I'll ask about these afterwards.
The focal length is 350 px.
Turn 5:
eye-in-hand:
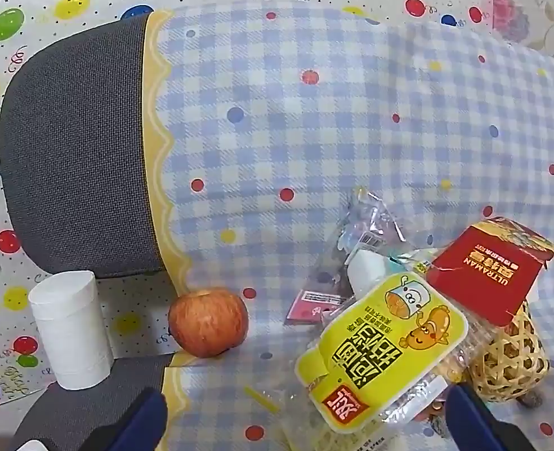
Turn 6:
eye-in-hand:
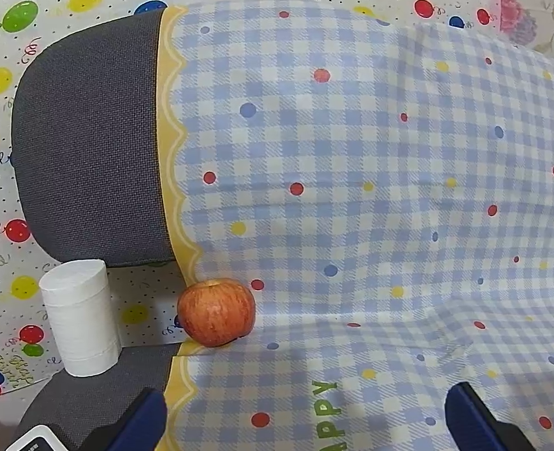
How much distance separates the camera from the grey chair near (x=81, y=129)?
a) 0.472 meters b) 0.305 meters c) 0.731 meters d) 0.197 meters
b) 0.305 meters
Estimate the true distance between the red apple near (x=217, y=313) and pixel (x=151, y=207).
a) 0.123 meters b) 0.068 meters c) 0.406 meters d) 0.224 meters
a) 0.123 meters
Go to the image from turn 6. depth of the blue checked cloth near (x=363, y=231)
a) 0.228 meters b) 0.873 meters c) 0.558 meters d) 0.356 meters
d) 0.356 meters
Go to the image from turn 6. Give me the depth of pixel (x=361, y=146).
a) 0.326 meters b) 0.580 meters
a) 0.326 meters
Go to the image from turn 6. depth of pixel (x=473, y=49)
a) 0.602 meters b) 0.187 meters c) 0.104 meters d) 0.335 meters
d) 0.335 meters
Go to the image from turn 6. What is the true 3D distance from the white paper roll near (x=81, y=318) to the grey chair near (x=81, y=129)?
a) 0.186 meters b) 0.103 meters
a) 0.186 meters
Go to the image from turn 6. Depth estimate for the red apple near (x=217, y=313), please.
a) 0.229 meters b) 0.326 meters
b) 0.326 meters
